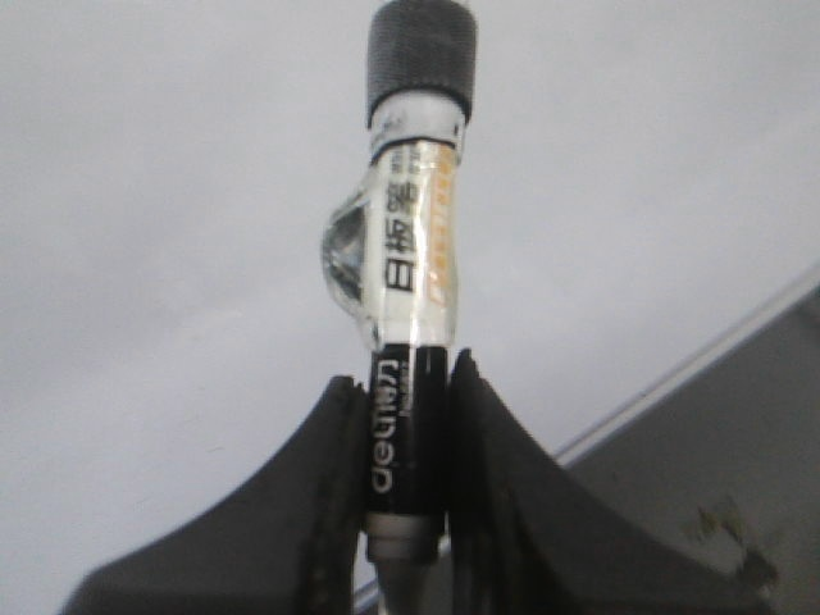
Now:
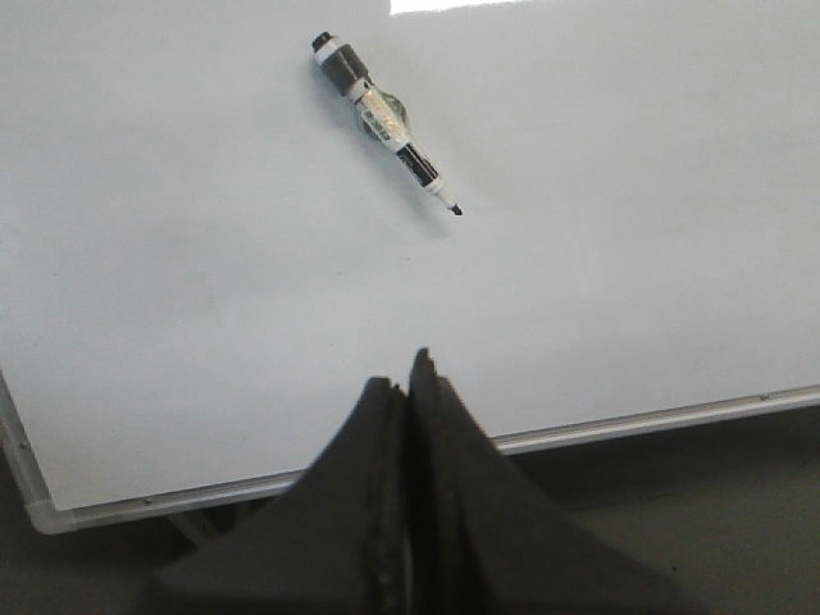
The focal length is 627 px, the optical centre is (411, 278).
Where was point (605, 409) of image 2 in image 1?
hidden
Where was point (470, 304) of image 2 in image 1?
hidden
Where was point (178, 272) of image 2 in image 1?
out of view
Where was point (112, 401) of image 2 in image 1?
out of view
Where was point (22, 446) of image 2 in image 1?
out of view
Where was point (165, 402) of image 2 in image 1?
out of view
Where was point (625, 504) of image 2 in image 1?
hidden
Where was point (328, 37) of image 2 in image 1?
out of view
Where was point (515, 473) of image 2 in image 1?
on the gripper
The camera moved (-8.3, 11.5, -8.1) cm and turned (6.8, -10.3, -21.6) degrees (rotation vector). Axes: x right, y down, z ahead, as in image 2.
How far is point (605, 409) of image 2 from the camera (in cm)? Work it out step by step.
Same point in image 1: hidden, so can't triangulate
Depth ≈ 49.4 cm
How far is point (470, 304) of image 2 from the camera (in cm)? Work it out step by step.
Same point in image 1: hidden, so can't triangulate
Depth ≈ 45.6 cm
